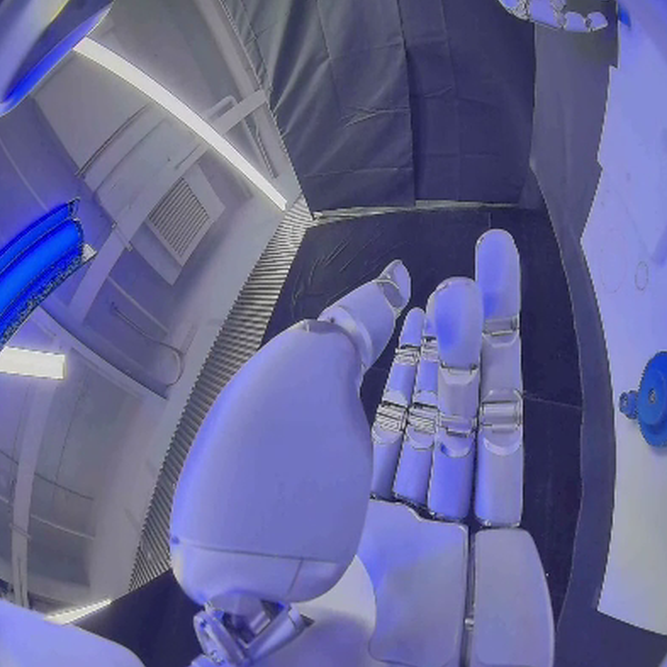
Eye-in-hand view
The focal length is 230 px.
Query: Which is nearer to the camera, would you say: the spot at pixel (x=457, y=158) or the spot at pixel (x=199, y=306)? Use a full sentence.
Result: Of the spot at pixel (x=457, y=158) and the spot at pixel (x=199, y=306), the lower depth value goes to the spot at pixel (x=457, y=158).
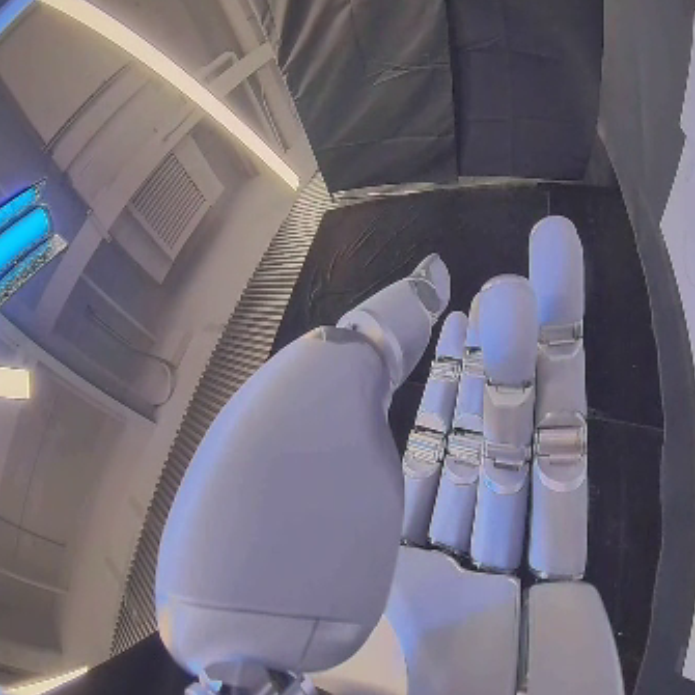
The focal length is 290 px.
Query: Which is nearer to the camera, would you say: the spot at pixel (x=274, y=306) or the spot at pixel (x=590, y=252)? Use a full sentence.
Result: Of the spot at pixel (x=274, y=306) and the spot at pixel (x=590, y=252), the lower depth value goes to the spot at pixel (x=590, y=252).
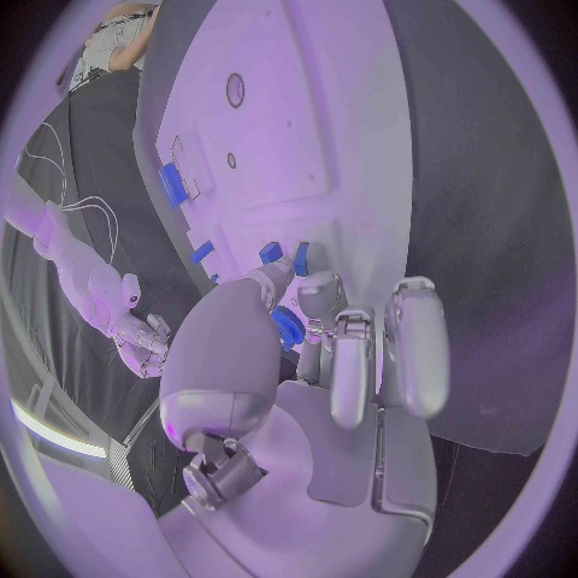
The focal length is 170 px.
Query: Which is nearer to the camera, would you say: the spot at pixel (x=166, y=247) or the spot at pixel (x=336, y=119)? Use a full sentence.
Result: Of the spot at pixel (x=166, y=247) and the spot at pixel (x=336, y=119), the lower depth value goes to the spot at pixel (x=336, y=119).
